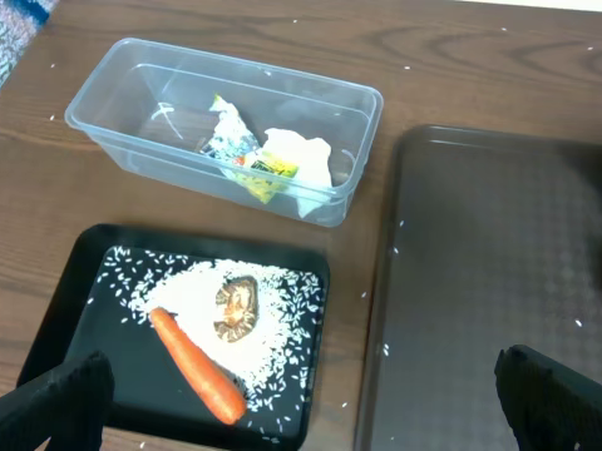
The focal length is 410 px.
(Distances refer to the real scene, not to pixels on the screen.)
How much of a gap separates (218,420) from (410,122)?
0.399 meters

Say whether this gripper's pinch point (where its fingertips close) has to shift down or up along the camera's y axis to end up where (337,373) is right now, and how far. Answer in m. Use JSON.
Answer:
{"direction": "down", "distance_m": 0.108}

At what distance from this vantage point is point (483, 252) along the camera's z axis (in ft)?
1.402

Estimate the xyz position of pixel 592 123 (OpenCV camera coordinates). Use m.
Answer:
(0.356, -0.125, 0.489)

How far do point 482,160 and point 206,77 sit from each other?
338 millimetres

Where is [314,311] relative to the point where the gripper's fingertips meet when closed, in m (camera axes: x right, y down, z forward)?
(0.013, 0.053, 0.318)

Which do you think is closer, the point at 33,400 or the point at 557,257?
the point at 33,400

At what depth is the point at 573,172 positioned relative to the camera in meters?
0.459

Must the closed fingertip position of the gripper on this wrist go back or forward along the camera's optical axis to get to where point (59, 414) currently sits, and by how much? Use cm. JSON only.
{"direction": "back", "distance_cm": 1.9}

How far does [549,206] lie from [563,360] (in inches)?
6.51

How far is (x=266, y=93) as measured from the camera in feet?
1.528

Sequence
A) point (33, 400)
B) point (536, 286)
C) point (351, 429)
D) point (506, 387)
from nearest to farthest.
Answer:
point (33, 400) → point (506, 387) → point (351, 429) → point (536, 286)

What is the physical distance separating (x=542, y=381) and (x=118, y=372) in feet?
1.347

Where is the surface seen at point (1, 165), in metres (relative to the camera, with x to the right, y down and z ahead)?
(-0.388, -0.077, 0.528)

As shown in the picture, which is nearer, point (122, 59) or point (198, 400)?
point (198, 400)

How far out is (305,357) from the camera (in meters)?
0.394

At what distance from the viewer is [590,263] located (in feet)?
1.357

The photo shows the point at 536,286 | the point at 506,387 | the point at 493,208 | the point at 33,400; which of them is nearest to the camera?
the point at 33,400

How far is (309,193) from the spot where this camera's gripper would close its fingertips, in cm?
29.4

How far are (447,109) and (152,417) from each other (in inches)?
18.88

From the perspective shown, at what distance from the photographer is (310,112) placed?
469 millimetres

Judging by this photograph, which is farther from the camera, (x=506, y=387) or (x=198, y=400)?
(x=198, y=400)

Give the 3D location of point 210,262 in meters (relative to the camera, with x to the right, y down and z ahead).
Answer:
(-0.098, 0.040, 0.444)

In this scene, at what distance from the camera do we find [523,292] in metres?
0.406

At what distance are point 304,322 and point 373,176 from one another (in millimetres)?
189

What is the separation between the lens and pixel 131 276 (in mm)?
444

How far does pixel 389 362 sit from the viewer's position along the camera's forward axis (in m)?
0.388
